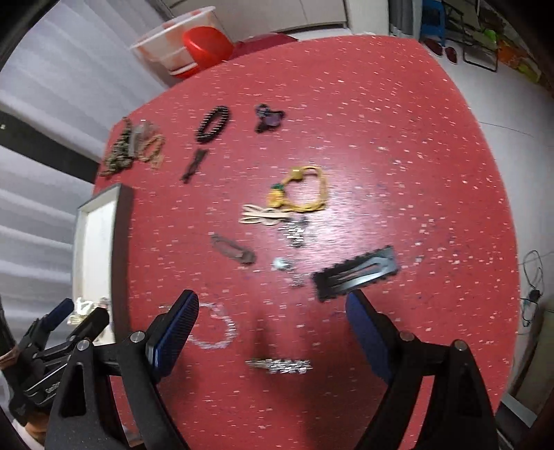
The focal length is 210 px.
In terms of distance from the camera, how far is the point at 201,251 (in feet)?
0.780

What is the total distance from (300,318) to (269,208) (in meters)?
0.113

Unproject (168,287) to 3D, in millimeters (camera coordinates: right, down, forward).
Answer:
(-130, 65, 246)

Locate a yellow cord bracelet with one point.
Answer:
[305, 190]

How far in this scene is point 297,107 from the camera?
0.771ft

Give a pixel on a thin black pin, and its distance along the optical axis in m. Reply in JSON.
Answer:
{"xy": [194, 165], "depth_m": 0.264}

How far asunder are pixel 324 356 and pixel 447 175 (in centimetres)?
23.0

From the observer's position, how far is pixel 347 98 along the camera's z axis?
0.709 ft

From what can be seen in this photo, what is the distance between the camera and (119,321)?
0.245 m

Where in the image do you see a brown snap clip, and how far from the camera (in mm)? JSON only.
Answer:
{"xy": [233, 249], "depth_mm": 224}

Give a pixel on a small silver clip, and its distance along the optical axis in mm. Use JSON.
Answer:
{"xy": [280, 366], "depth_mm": 181}

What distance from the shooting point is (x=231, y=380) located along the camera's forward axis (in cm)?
19.9

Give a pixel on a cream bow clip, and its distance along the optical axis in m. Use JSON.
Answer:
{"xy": [262, 217], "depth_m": 0.220}

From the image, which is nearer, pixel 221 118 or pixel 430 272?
pixel 430 272

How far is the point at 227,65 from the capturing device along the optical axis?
306 mm

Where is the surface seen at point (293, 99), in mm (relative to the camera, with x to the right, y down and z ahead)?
(31, -182, 240)

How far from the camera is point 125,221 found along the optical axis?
0.284 m

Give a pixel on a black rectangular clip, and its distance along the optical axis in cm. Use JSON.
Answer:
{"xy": [356, 273], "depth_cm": 18.0}

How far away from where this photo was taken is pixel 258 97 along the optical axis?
259 millimetres

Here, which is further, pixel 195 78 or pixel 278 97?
pixel 195 78

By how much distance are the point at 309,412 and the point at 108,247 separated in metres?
0.395

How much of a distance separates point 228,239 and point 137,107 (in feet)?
2.928

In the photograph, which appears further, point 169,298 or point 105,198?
point 105,198
